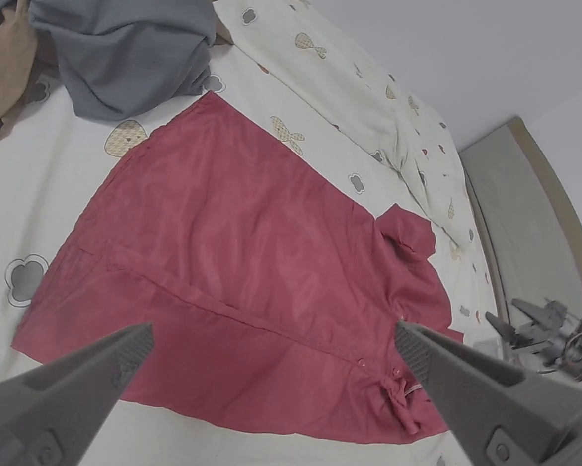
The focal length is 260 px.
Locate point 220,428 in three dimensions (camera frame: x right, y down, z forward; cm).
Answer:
(-6.1, 18.4, 20.6)

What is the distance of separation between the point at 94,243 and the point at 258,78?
0.421m

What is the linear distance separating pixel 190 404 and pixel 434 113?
1.257 meters

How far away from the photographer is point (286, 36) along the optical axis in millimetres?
471

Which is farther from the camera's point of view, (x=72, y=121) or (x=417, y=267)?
(x=417, y=267)

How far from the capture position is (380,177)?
580mm

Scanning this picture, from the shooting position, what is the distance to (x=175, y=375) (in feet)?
0.600

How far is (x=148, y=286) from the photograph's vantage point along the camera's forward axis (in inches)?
7.66

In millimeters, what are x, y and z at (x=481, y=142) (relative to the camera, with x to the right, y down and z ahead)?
(1015, -445, 1142)

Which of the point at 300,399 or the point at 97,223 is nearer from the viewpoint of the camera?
the point at 97,223

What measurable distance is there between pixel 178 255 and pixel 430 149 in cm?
87.3

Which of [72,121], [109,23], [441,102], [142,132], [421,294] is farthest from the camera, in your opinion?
[441,102]

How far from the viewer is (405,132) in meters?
0.590

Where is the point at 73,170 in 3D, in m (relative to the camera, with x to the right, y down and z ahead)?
(-0.215, -0.057, 0.200)

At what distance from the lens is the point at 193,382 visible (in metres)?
0.188

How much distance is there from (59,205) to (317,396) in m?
0.315

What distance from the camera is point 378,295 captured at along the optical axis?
409mm

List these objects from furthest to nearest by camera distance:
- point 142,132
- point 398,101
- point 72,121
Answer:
point 398,101 → point 142,132 → point 72,121

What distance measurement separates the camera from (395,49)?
0.822 meters

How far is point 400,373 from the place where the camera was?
0.366 meters

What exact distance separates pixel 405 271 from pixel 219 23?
1.761 feet

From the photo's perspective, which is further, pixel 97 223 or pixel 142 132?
pixel 142 132

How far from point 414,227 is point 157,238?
39.5 cm
